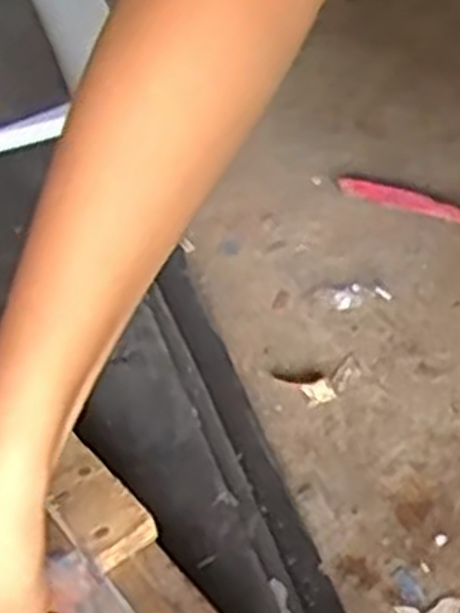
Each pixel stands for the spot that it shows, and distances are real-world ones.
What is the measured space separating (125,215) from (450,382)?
0.329 m

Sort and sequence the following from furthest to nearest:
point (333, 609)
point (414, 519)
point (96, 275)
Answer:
point (414, 519)
point (333, 609)
point (96, 275)

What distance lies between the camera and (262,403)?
610 millimetres

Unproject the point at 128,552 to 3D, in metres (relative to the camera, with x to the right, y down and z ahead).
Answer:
(-0.044, 0.106, 0.434)

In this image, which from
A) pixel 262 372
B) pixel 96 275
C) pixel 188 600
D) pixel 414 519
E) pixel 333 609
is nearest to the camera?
pixel 96 275

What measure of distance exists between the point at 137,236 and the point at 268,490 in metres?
0.243

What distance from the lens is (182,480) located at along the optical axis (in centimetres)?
50.1

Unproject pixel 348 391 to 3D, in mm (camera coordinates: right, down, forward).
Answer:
(72, 52, 608)

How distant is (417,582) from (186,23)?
1.047 ft

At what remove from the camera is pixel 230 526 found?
1.614ft

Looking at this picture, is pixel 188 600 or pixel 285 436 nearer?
pixel 188 600

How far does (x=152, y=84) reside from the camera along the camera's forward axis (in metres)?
0.336

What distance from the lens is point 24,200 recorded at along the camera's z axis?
0.684 metres

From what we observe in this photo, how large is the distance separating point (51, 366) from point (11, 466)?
0.115 feet

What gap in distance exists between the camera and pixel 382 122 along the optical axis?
0.809 metres

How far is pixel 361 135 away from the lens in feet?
2.590

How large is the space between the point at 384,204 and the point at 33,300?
1.400 feet

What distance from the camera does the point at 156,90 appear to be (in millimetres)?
335

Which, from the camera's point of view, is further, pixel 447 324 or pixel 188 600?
pixel 447 324

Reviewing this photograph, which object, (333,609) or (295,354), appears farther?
(295,354)

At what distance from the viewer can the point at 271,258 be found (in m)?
0.715

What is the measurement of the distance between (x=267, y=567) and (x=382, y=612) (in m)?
0.074

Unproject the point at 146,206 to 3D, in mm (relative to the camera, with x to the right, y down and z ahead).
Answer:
(-28, -33, 340)
